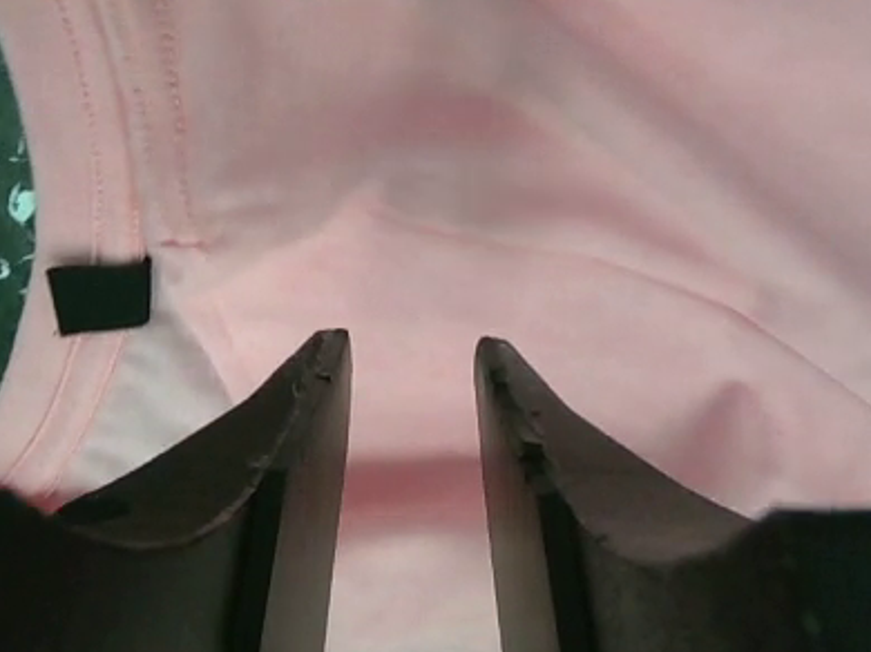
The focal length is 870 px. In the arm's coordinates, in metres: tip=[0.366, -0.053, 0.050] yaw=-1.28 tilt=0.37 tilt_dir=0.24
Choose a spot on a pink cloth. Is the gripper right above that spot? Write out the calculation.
Pink cloth: at (789, 195)
Going straight down, the gripper lands at: (410, 255)
Offset right in the picture ≈ 0.075 m
Offset up in the picture ≈ 0.015 m
Picture right, in the arm's axes = (cos(yaw), sin(yaw)) = (cos(-1.28), sin(-1.28)) = (0.287, -0.958)
Picture up, in the arm's axes = (-sin(yaw), cos(yaw)) = (0.958, 0.287)
Move = offset right · picture right + offset up · picture up = 0.075 · (0.287, -0.958) + 0.015 · (0.958, 0.287) = (0.036, -0.068) m
Goal = tip + move = (0.366, -0.053) + (0.036, -0.068) = (0.402, -0.121) m
Distance to move = √(0.036² + (-0.068)²) = 0.077 m
Lined up (within 0.02 m)? 0.077 ≥ 0.02, so no
